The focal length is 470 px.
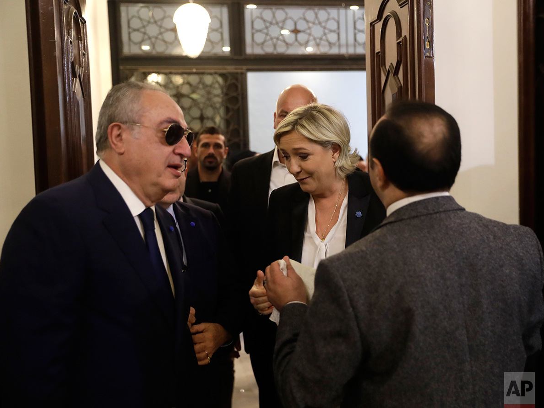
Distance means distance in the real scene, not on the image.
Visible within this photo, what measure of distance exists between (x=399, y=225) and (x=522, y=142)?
163 centimetres

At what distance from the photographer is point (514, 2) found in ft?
7.85

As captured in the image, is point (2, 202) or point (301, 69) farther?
point (301, 69)

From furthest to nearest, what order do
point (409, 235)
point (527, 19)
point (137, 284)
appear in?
point (527, 19), point (137, 284), point (409, 235)

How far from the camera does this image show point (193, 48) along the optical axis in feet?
13.8

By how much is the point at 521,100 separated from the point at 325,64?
4.22 meters

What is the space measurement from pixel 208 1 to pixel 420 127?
5.54m

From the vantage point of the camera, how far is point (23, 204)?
96.7 inches

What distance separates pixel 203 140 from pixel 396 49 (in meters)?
2.22

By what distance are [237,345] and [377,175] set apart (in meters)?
2.23

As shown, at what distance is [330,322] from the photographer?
1087 millimetres

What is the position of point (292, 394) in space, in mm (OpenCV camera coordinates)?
(51, 476, 1176)

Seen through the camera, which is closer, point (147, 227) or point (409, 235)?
point (409, 235)

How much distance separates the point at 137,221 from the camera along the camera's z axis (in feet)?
5.01

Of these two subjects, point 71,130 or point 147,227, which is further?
point 71,130

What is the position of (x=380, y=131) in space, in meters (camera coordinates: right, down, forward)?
(0.27, -0.18, 1.17)

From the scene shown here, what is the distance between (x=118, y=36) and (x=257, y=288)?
204 inches

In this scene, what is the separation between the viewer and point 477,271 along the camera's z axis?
3.62 ft

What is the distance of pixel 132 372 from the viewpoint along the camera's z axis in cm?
141

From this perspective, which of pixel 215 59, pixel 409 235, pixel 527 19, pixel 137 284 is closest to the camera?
pixel 409 235

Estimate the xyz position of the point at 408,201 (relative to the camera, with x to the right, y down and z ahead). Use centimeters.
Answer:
(34, -1, 116)

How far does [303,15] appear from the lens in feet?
20.4

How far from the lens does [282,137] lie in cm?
213
